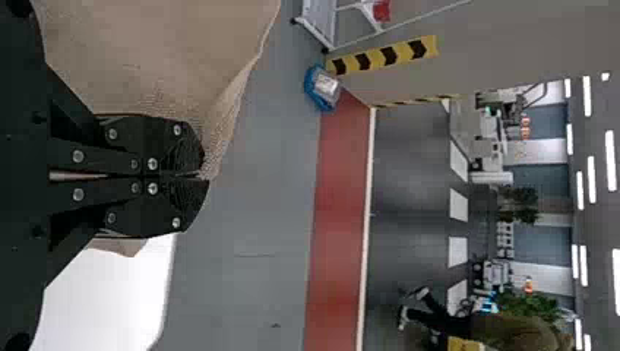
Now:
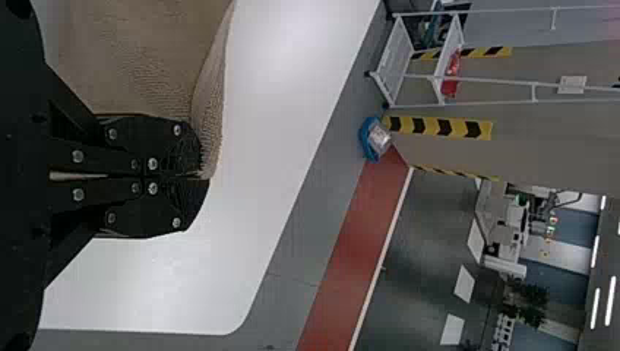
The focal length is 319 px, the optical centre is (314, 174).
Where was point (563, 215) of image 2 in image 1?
[534, 114]
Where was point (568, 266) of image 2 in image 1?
[548, 160]
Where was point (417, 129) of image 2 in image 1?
[363, 66]
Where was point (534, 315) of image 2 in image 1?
[528, 213]
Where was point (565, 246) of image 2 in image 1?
[541, 142]
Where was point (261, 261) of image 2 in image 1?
[158, 256]
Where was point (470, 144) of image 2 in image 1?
[420, 65]
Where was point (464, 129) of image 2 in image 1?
[409, 51]
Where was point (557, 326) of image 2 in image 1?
[550, 217]
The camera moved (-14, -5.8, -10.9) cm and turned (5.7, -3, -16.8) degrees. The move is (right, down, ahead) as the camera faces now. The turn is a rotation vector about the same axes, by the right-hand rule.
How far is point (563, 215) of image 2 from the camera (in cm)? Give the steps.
Match in image 1: (534, 114)
Lens distortion: small
Without the rotation = (534, 114) rotated by (-5.7, 3, 16.8) degrees = (562, 215)
Parallax in x = 562 - 563 = -1 px, too small to triangulate
Depth by eye ≈ 1223.9 cm
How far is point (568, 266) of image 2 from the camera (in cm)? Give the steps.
Match in image 1: (548, 160)
Lens distortion: small
Without the rotation = (548, 160) rotated by (-5.7, 3, 16.8) degrees = (566, 266)
Parallax in x = 566 - 568 = -2 px, too small to triangulate
Depth by eye ≈ 1180.6 cm
